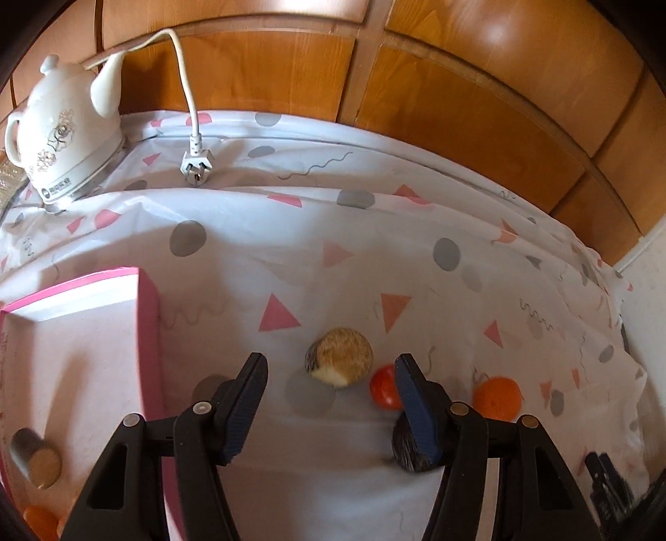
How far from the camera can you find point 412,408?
86 mm

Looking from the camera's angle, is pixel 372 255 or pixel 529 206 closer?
pixel 372 255

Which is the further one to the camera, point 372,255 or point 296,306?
point 372,255

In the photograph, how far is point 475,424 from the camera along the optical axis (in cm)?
6.3

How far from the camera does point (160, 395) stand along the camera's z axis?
108 mm

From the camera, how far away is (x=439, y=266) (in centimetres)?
21.0

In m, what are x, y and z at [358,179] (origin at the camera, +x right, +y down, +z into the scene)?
(0.027, -0.109, 0.236)

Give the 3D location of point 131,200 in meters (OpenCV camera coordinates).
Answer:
(-0.161, -0.072, 0.150)

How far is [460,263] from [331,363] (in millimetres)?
162

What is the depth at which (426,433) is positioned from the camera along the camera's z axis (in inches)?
2.78

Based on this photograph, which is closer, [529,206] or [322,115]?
[322,115]

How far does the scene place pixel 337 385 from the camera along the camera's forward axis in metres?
0.144

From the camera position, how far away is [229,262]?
167 millimetres

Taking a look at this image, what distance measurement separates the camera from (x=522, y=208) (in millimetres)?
294

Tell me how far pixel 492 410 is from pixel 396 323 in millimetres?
94

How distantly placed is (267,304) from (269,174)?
0.136 m

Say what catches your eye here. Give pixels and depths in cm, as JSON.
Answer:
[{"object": "pink-edged box", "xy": [142, 316], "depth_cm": 11.0}, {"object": "white tablecloth", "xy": [316, 250], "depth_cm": 18.8}, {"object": "orange tangerine", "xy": [498, 398], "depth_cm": 13.2}, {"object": "red tomato", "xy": [385, 387], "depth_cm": 13.3}]

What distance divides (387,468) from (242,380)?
0.342 ft
